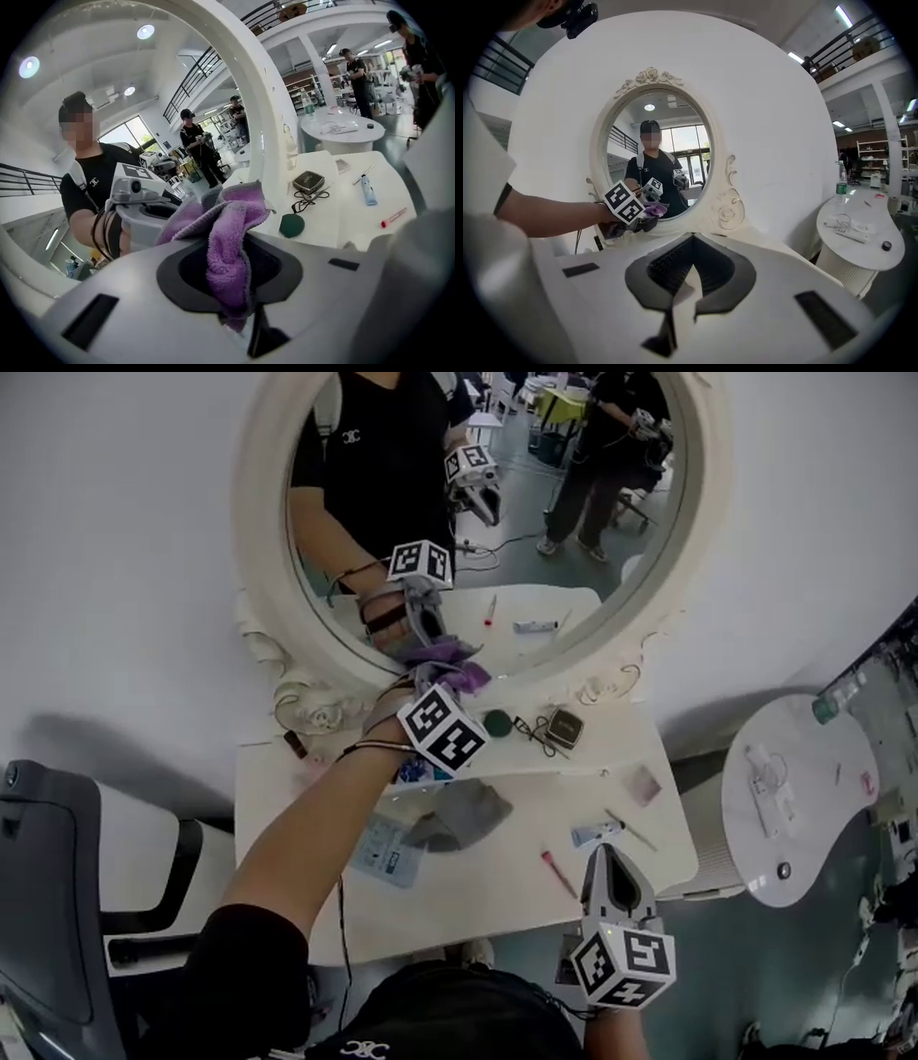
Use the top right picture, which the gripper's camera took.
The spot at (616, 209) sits 7.9 in from the camera.
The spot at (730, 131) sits 15.3 in from the camera.
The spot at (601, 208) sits 8.9 in from the camera.
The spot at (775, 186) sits 17.8 in from the camera.
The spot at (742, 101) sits 15.4 in from the camera.
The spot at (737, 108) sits 15.3 in from the camera.
